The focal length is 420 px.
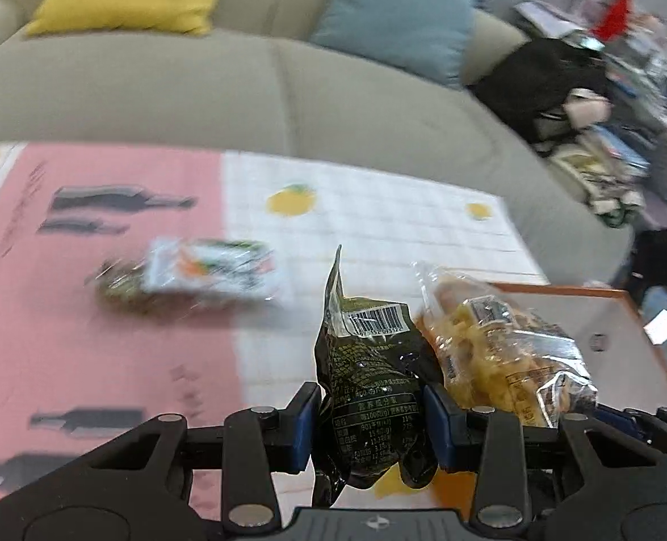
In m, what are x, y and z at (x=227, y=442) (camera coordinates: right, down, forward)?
(-0.024, 0.037, 0.084)

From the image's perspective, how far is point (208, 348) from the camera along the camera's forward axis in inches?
13.91

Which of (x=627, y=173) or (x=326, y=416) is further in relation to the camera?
(x=627, y=173)

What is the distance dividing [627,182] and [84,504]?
51.85 inches

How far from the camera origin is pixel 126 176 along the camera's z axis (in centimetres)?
47.0

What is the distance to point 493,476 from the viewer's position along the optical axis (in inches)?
2.62

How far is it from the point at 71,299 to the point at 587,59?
148.3cm

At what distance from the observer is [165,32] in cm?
78.3

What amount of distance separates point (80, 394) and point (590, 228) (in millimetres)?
1109

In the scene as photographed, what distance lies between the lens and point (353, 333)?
0.15 meters

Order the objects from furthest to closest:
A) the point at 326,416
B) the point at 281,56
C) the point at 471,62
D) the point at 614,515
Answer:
the point at 471,62 → the point at 281,56 → the point at 326,416 → the point at 614,515

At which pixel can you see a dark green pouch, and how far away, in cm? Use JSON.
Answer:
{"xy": [368, 367], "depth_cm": 13.7}

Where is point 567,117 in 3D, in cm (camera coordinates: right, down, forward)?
(65.0, -44.8, 100.7)

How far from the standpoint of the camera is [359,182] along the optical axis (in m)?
0.62

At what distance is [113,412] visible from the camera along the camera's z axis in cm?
28.3

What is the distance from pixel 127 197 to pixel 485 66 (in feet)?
4.02

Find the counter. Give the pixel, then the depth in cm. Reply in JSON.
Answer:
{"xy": [90, 343], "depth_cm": 31.5}

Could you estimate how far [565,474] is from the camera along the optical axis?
0.243 feet

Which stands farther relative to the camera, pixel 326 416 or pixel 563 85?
pixel 563 85
